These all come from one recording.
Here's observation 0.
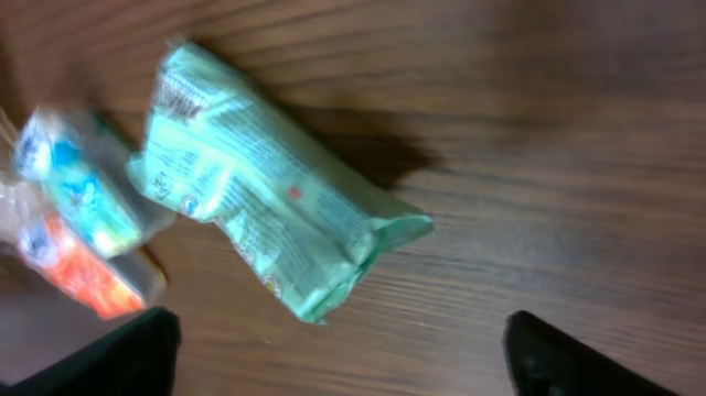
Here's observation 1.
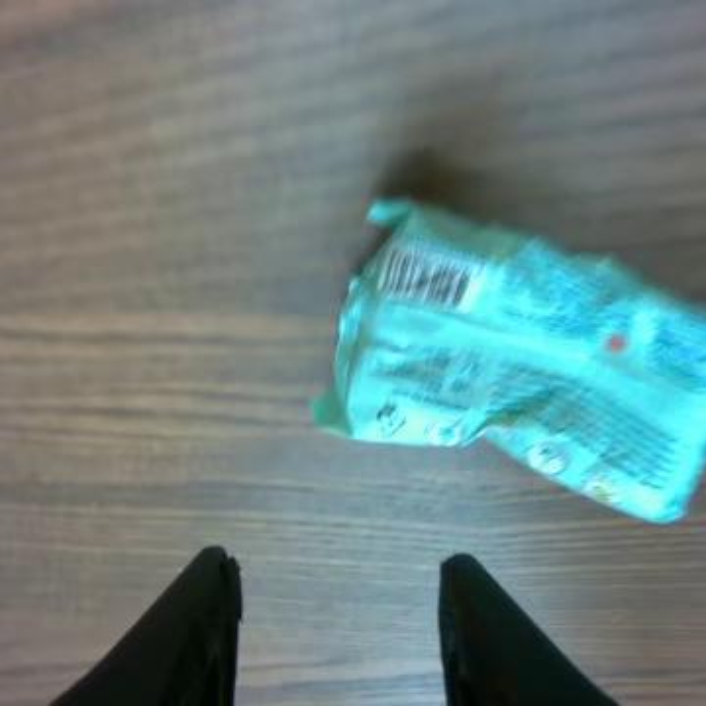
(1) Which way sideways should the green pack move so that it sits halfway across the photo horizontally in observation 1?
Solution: left
